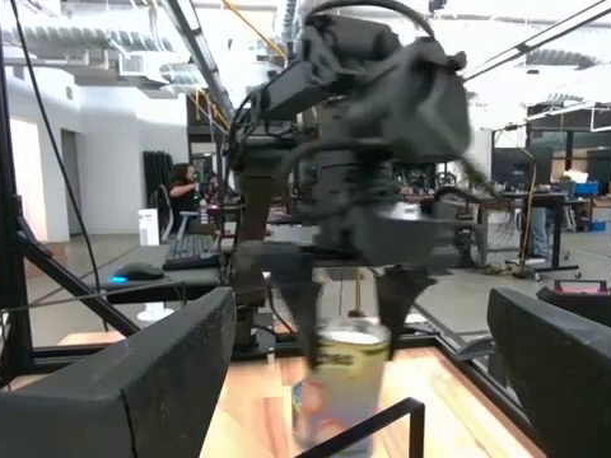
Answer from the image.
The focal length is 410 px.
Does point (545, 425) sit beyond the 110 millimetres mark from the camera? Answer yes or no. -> No.
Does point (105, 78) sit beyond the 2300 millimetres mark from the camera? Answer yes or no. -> Yes.
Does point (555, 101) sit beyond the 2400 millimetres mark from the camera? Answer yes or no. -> Yes.
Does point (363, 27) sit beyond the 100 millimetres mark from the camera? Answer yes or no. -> Yes.
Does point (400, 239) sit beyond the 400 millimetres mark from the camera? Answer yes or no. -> No.
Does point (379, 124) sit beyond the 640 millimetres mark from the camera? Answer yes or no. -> No.
